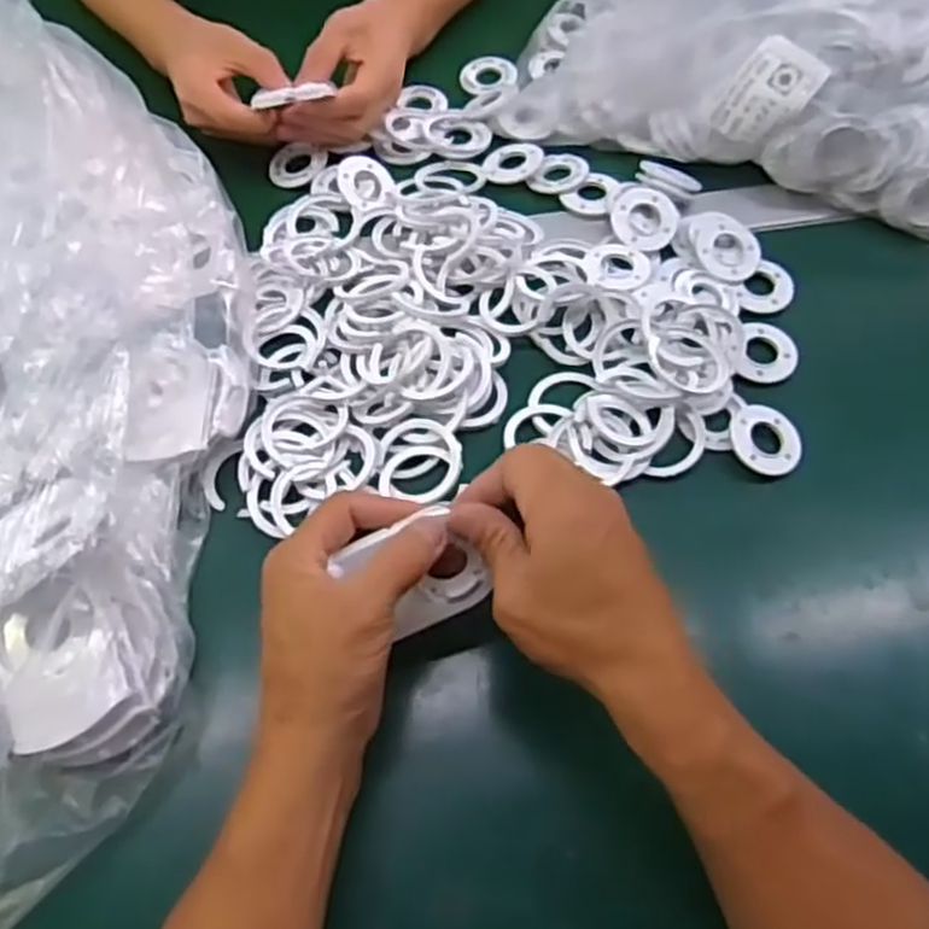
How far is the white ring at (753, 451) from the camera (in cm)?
49.9
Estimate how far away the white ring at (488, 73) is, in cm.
67.2
